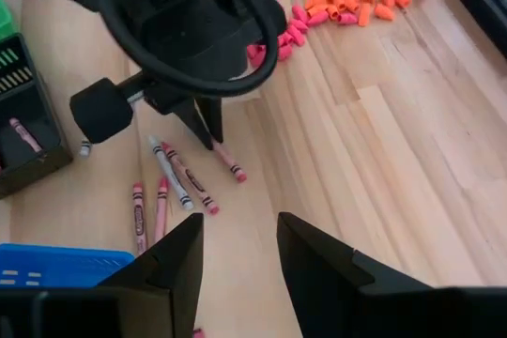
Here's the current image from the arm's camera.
> From the magenta crayon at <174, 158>, is the gripper toward the right or left edge of the image?
Right
> For the blue basket at <23, 266>, the stationary target, which direction must the magenta crayon be moved horizontally in the image?
Left
> Relative to the photo, should the blue basket at <23, 266> be pushed down or up so it arrives at the magenta crayon?
Up
